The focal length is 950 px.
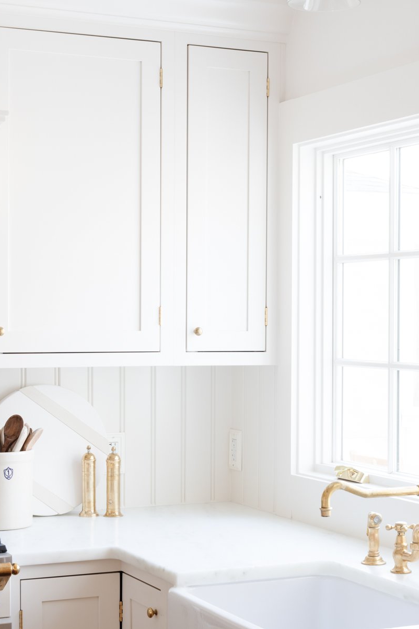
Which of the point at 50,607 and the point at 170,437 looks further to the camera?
the point at 170,437

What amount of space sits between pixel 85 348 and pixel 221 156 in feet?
2.42

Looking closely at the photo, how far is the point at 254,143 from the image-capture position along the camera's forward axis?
301 cm

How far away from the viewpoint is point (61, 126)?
109 inches

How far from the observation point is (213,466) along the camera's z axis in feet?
10.9

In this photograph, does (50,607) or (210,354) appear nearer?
(50,607)

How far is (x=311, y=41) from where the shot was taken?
115 inches

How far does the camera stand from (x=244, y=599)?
236 centimetres

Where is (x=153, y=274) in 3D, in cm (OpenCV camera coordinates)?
(-17, -12, 288)

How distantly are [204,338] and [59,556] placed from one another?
0.81 m

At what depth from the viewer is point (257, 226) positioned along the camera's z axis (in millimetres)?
3017

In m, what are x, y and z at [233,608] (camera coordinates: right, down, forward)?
(0.06, 0.74, 2.35)

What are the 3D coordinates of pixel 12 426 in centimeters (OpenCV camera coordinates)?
(-59, 34, 283)

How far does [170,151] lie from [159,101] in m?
0.15

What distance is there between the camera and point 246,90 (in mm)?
2999

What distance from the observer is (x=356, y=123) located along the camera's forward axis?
2.68 m

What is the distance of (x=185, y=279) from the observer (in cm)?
291

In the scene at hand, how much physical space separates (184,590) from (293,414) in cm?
86

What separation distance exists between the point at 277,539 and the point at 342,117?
1223 mm

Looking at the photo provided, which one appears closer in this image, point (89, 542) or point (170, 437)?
point (89, 542)

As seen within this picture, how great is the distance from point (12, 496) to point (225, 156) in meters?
1.22
